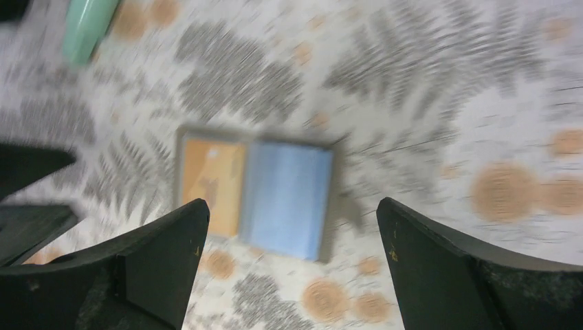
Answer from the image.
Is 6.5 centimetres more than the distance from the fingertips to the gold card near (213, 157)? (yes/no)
no
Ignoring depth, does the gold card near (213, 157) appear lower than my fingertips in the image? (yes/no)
no
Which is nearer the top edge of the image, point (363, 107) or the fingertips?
point (363, 107)
